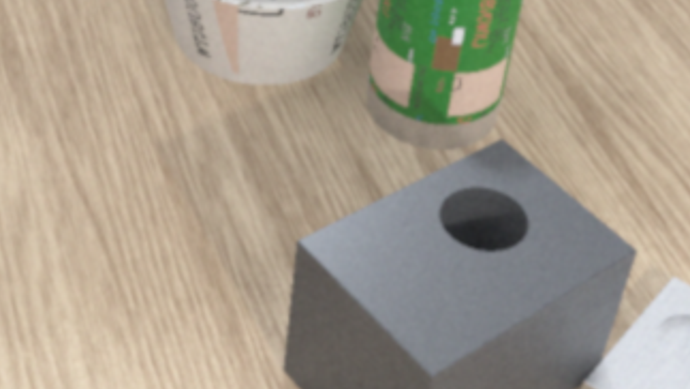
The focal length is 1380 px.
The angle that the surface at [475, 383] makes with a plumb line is 0 degrees.
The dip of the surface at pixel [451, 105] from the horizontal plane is 90 degrees.
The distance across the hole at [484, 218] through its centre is 3.3 cm.
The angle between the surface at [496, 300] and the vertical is 90 degrees.
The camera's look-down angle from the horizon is 44 degrees.
